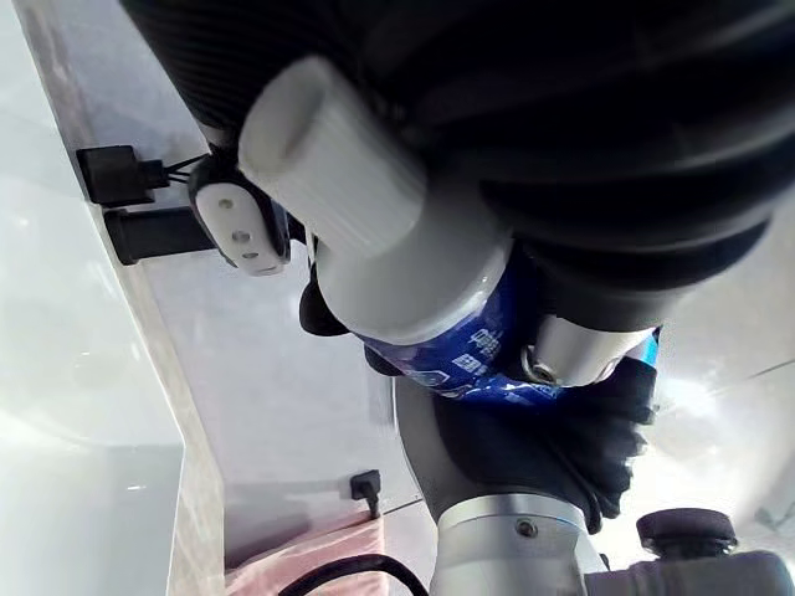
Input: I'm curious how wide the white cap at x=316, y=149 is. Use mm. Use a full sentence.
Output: The estimated width of the white cap at x=316, y=149 is 18 mm.
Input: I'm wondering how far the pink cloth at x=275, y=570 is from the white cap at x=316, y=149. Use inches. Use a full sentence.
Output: The real-world distance between the white cap at x=316, y=149 and the pink cloth at x=275, y=570 is approximately 28.0 in.
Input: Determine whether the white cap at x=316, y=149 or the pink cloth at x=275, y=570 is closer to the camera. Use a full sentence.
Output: Of the white cap at x=316, y=149 and the pink cloth at x=275, y=570, the camera is closer to the white cap.
